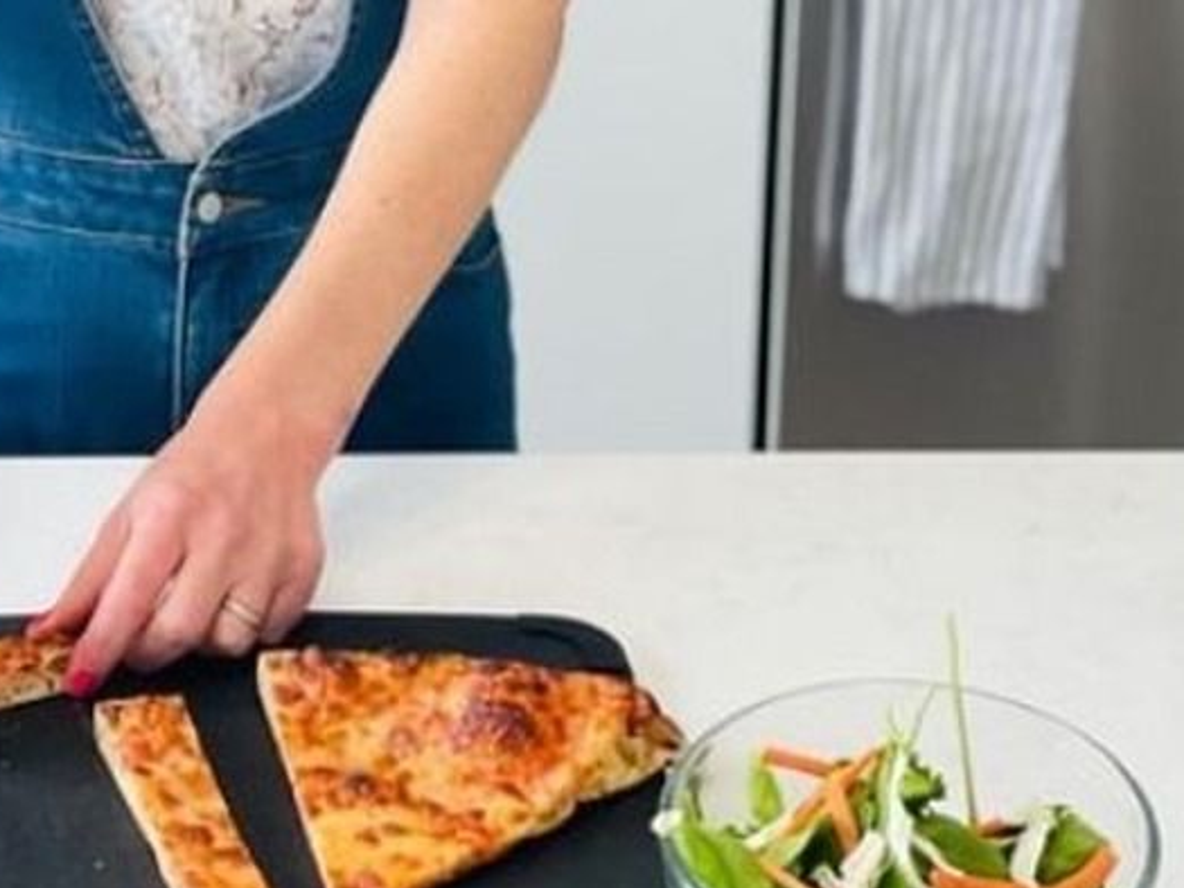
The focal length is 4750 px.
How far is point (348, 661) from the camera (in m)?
2.024
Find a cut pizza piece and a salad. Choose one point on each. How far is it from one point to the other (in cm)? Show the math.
Cut pizza piece: at (443, 762), depth ≈ 195.9 cm
Salad: at (894, 864), depth ≈ 174.6 cm
Gap in the image plane ≈ 16.2 cm
Depth gap = 195.9 − 174.6 = 21.3 cm
Straight-line distance = √(gap in the image plane² + depth gap²) = √(16.2² + 21.3²) = 26.8 cm
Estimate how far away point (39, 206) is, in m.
2.399
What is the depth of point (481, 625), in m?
2.091
